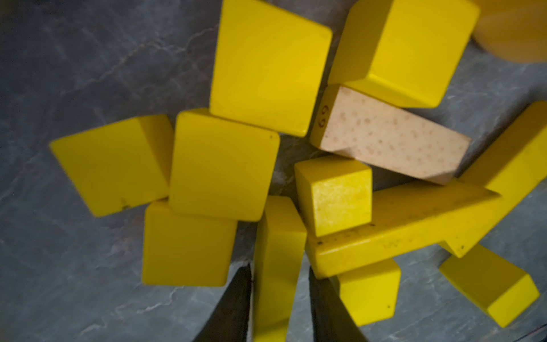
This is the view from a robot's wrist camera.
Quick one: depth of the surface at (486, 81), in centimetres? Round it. 10 cm
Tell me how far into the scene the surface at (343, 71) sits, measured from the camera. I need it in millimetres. 73 mm
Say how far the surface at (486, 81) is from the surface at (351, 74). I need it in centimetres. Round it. 9 cm
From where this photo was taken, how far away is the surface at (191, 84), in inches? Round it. 3 in
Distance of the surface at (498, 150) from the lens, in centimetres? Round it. 11 cm
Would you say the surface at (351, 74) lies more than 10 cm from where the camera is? No
